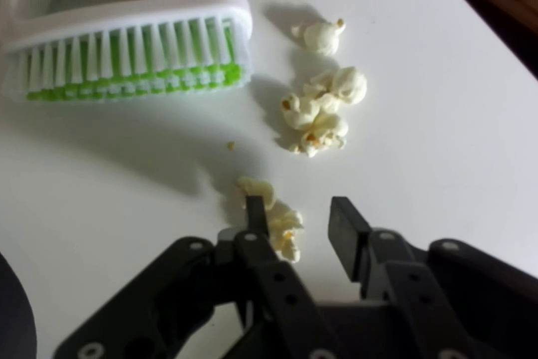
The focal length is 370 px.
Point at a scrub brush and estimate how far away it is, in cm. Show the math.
Location: (95, 50)
Endpoints: (3, 50), (247, 50)
Size in the image = 247 - 3 = 244 px
Actual size: about 9.8 cm
Depth = focal length * actual size / size in the image = 370 * 9.8 / 244 = 14.9 cm
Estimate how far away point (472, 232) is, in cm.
19.5
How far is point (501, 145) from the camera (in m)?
0.189
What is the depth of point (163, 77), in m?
0.145
